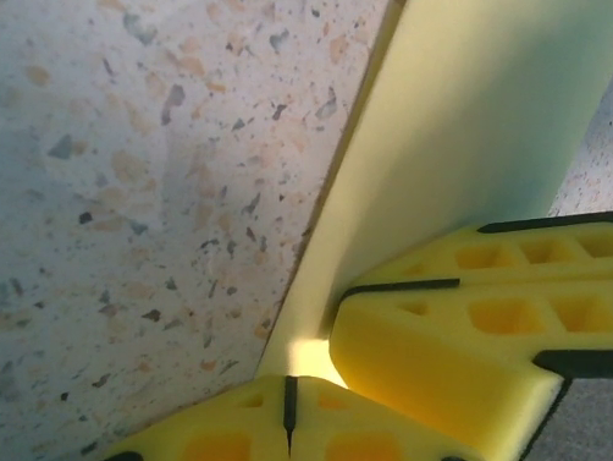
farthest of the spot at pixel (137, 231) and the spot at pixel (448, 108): spot at pixel (448, 108)
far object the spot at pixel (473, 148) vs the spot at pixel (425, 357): spot at pixel (473, 148)
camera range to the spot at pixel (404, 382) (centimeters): 8
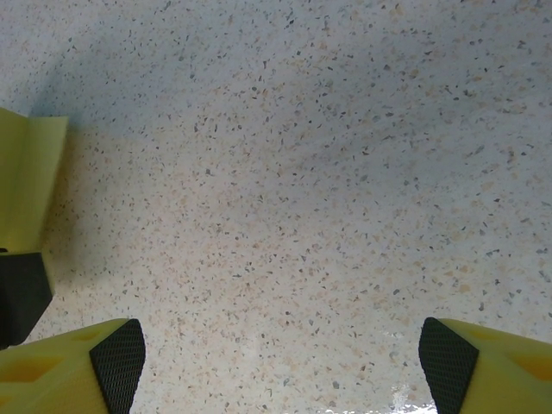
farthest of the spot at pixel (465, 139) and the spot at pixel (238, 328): spot at pixel (238, 328)
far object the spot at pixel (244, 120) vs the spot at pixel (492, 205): spot at pixel (244, 120)
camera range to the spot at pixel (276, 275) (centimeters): 19
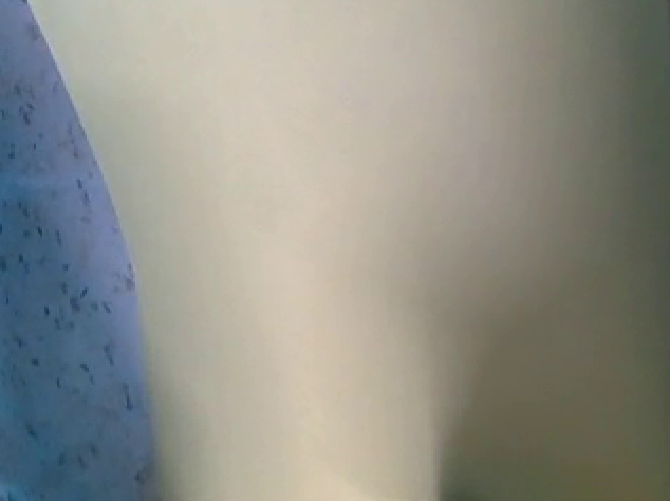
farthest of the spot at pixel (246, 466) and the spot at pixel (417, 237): spot at pixel (246, 466)
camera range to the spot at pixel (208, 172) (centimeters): 11
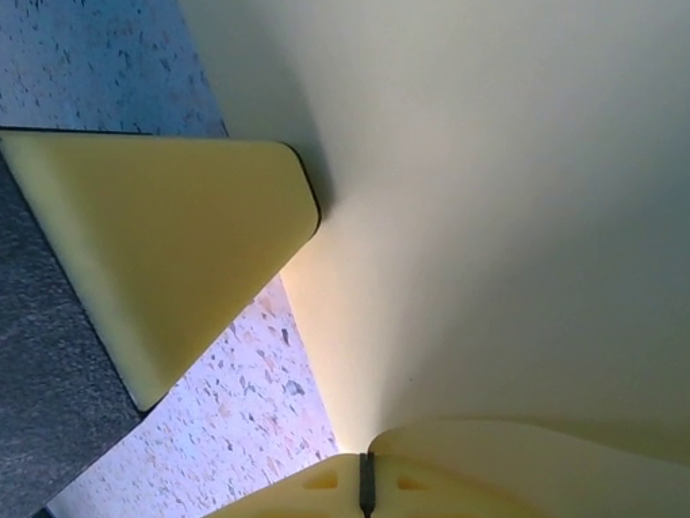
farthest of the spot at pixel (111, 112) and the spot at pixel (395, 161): spot at pixel (111, 112)
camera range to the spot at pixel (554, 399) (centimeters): 7
